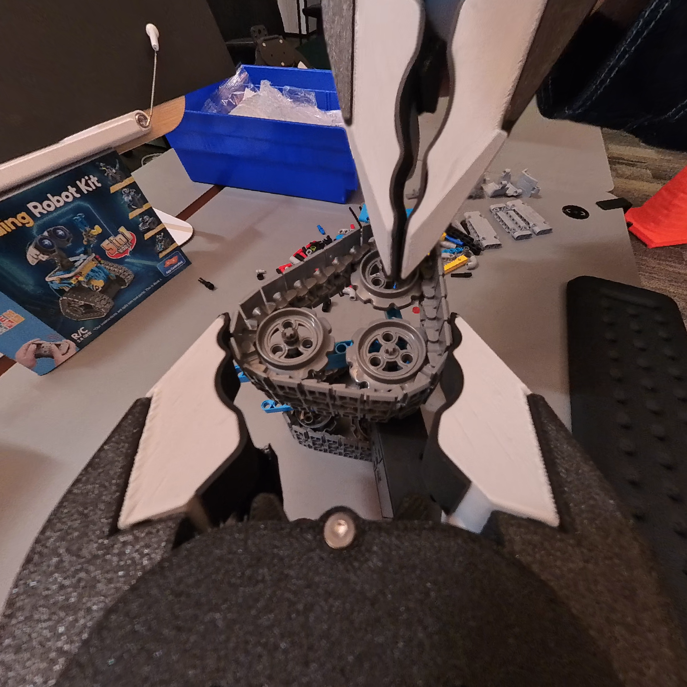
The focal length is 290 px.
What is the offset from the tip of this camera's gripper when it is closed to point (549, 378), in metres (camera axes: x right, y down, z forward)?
(0.191, 0.046, 0.114)

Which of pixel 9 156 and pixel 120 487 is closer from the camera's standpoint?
pixel 120 487

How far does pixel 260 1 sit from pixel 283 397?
5.442 feet

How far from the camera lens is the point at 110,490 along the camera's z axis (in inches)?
2.41

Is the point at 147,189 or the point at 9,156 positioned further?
the point at 147,189

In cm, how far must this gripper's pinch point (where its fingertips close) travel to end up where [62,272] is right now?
28.1

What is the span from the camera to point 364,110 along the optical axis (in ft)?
0.369

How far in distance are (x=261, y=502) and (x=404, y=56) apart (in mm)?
145

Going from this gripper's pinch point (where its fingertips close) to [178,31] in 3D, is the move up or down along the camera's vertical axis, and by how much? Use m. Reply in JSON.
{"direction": "up", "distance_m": 0.300}

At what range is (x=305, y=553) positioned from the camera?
0.159 feet

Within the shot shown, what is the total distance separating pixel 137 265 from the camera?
312 millimetres

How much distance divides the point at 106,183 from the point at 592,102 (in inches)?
15.06

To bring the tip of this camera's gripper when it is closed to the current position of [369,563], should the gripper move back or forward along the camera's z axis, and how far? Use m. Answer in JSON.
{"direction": "back", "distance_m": 0.105}

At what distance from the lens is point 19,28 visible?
0.701 feet

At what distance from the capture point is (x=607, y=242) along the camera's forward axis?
37.6cm

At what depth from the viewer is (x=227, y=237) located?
1.281 feet

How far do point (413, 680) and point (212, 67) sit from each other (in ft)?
1.570

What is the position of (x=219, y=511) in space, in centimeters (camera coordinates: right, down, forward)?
(-2.8, 3.9, 6.6)

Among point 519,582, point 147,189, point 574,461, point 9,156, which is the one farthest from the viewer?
point 147,189

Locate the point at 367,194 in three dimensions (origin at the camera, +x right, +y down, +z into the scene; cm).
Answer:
(1.1, -6.5, 12.6)

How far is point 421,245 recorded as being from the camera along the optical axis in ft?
0.414

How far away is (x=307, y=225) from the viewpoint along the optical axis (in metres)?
0.404

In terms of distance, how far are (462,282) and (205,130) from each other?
395 millimetres

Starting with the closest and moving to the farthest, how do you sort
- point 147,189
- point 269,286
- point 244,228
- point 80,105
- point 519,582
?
point 519,582, point 269,286, point 80,105, point 244,228, point 147,189

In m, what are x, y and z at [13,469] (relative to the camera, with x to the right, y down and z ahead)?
(-0.260, 0.099, 0.227)

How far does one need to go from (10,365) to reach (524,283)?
546mm
